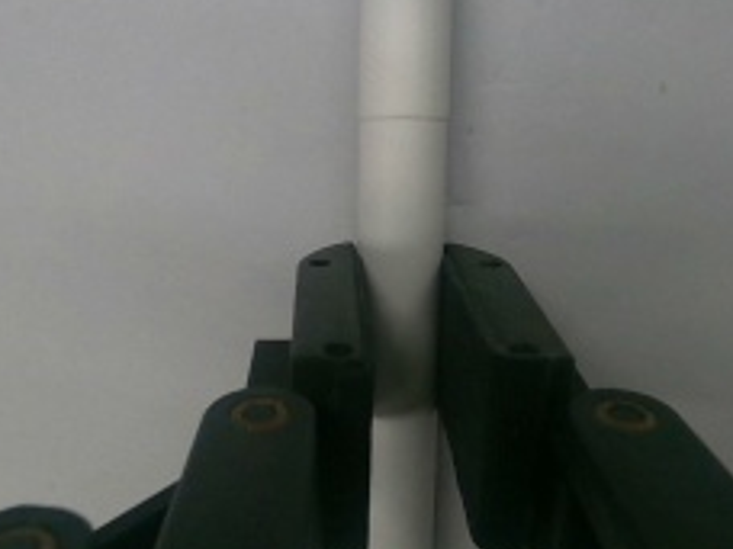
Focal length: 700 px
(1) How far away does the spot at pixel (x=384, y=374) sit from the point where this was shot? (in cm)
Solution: It's about 8.9 cm away.
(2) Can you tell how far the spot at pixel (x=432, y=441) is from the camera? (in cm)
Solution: Roughly 9.2 cm from the viewpoint.
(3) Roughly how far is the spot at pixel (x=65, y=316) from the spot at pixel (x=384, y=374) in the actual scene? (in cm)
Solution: 6.7 cm or so.
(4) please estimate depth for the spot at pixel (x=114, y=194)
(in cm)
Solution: Roughly 11.8 cm.
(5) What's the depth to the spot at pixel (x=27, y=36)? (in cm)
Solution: Around 11.6 cm.
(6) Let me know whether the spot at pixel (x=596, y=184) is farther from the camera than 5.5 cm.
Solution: Yes.
